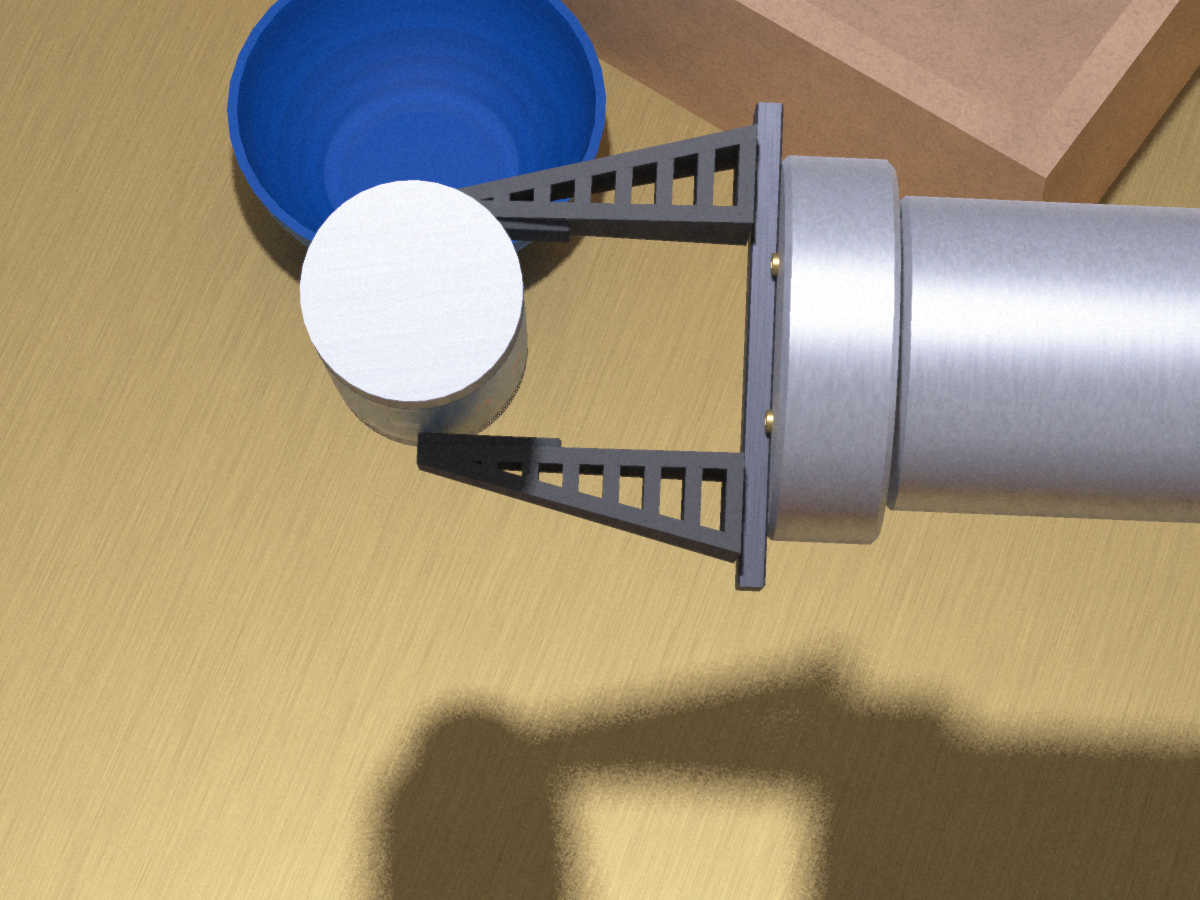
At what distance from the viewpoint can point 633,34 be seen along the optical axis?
1.238 m

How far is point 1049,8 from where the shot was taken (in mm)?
1269

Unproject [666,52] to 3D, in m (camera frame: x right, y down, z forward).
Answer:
(0.021, -0.123, 1.234)

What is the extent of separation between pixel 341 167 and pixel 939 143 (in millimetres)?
192

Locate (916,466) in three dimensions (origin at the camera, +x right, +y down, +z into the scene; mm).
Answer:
(67, 3, 840)

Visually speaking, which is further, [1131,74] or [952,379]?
[1131,74]

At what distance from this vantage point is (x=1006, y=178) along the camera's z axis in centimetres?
116.9

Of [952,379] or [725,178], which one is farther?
[725,178]

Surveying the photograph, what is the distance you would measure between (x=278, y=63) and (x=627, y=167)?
0.393 m

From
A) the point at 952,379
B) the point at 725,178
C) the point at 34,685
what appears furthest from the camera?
the point at 725,178

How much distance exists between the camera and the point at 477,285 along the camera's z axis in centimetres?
79.6

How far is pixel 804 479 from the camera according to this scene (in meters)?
0.833

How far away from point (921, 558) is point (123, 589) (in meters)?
0.237

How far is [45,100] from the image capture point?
1.256 m

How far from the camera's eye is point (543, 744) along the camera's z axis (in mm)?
1154

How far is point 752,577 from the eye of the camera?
2.795 feet

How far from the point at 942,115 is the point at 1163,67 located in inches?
3.54

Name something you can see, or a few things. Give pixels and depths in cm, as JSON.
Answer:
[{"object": "bottle", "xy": [417, 310], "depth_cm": 79.5}]
